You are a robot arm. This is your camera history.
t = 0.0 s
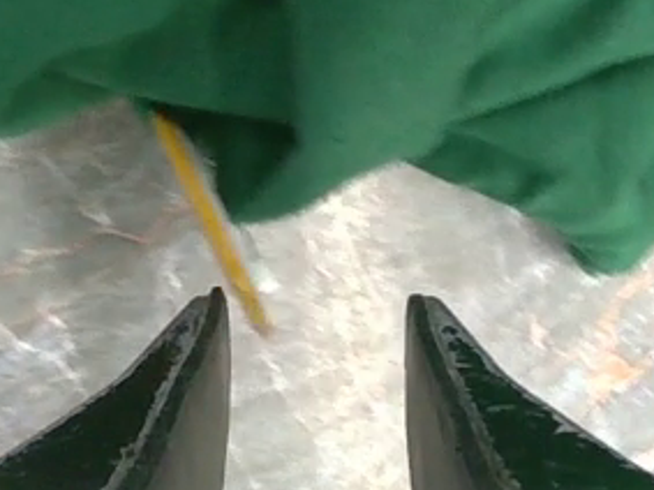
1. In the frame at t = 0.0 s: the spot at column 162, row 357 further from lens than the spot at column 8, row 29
No.
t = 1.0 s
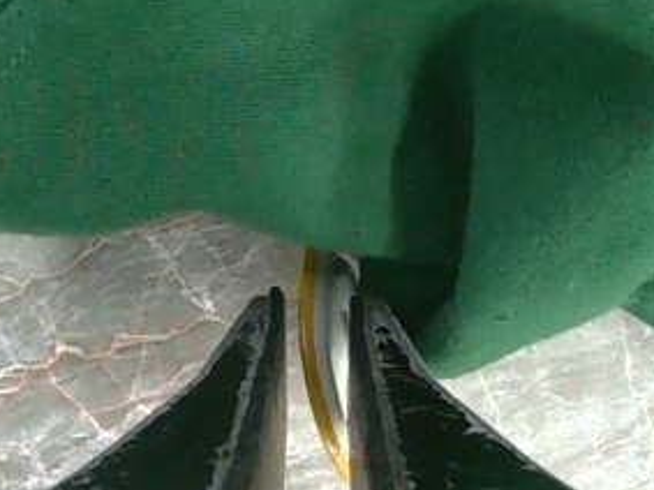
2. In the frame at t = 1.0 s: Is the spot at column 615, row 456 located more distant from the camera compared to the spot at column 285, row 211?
Yes.
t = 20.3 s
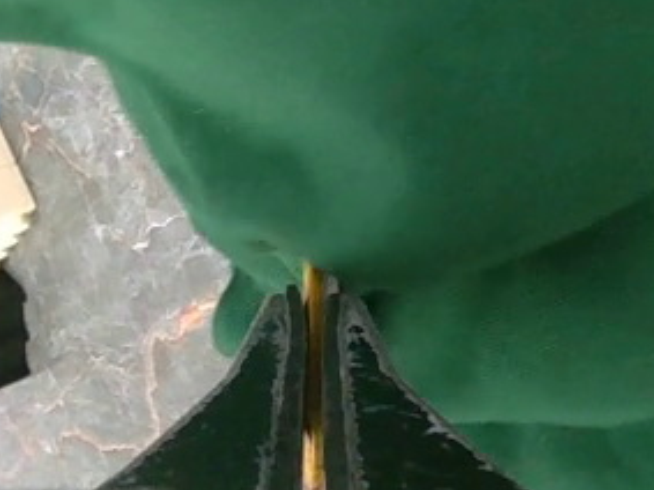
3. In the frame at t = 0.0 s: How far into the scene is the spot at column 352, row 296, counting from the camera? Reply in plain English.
The depth is 22 cm.
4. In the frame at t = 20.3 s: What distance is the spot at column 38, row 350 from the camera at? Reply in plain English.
Its depth is about 43 cm.
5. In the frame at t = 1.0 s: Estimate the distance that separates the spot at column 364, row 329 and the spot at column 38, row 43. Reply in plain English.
My estimate is 5 cm.
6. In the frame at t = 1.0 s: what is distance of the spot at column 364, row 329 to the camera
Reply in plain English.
13 cm, roughly.
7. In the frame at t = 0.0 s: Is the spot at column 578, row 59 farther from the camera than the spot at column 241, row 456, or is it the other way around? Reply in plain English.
The spot at column 241, row 456 is the farther one.
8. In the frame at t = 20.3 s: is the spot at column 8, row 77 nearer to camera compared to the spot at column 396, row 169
No.
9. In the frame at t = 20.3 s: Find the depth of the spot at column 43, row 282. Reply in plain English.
I'd estimate 40 cm.
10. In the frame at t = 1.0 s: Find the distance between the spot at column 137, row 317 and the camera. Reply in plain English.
18 cm.
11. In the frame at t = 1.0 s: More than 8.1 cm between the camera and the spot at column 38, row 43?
Yes.
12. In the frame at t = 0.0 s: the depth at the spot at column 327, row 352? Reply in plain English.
It's roughly 22 cm from the lens.
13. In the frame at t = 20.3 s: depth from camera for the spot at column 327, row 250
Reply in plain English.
The camera is 14 cm from the spot at column 327, row 250.
